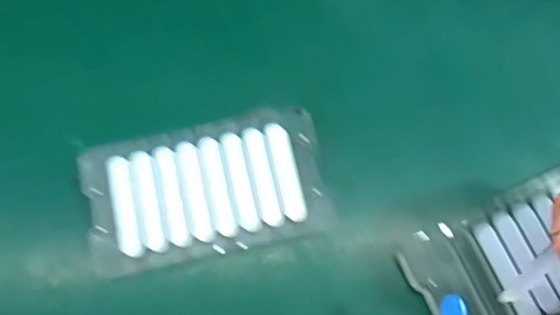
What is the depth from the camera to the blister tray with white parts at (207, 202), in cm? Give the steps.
Edge pixels: (88, 234), (322, 179)
Physical span across the line of sight ≈ 12.6 cm
Apparent span = √((322 − 88)² + (234 − 179)²) = 240 px
Focal length ≈ 550 px
Distance from the camera = focal length × physical span ÷ apparent span = 550 × 12.6 ÷ 240 = 28.9 cm
